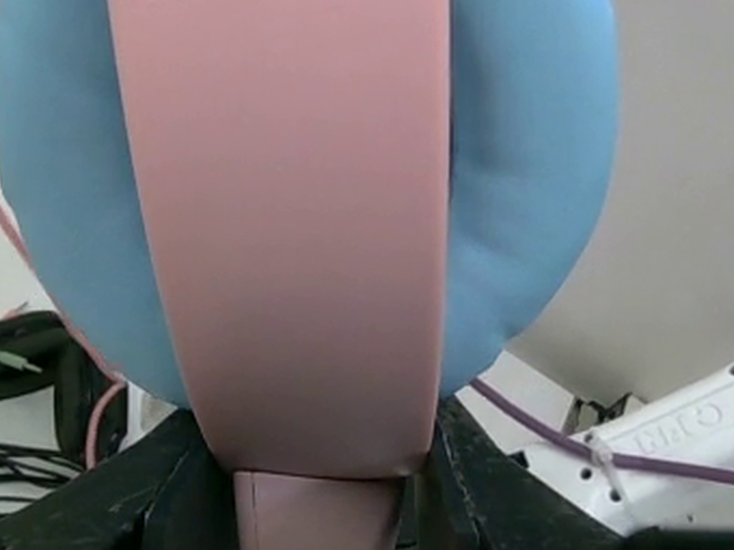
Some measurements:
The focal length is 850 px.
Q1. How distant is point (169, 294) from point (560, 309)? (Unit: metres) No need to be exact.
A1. Approximately 0.89 metres.

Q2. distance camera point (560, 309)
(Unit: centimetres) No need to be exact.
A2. About 95 centimetres from the camera.

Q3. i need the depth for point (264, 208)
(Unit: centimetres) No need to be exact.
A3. Maybe 8 centimetres.

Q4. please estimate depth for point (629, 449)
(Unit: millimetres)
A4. It's about 445 millimetres away.

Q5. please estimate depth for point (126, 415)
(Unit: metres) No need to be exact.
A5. 0.67 metres, roughly.

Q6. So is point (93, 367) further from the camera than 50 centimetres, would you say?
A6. yep

